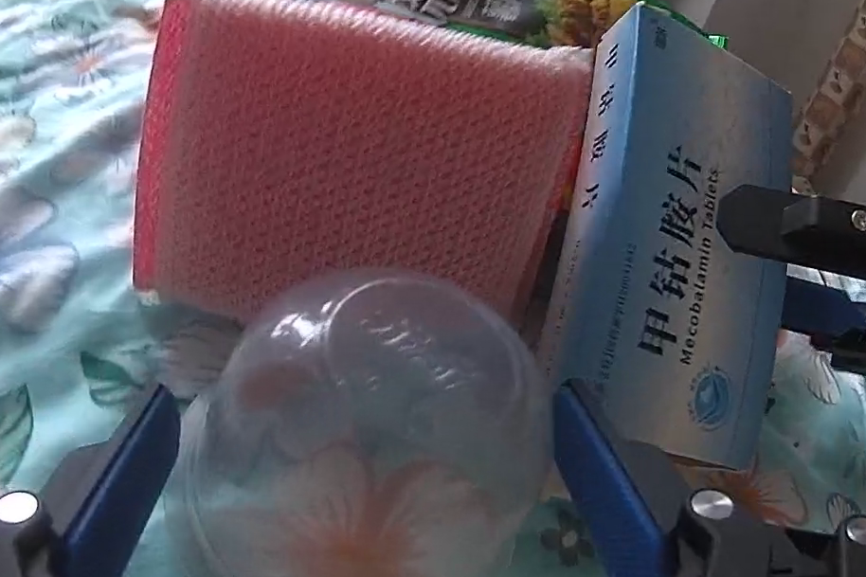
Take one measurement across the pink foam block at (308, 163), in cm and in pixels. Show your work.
True span ≈ 10.8 cm
Edge pixels: (143, 135), (554, 207)
Apparent span = √((554 − 143)² + (207 − 135)²) = 417 px
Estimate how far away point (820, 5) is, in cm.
144.7
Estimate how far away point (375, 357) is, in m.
0.092
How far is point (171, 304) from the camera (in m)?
0.161
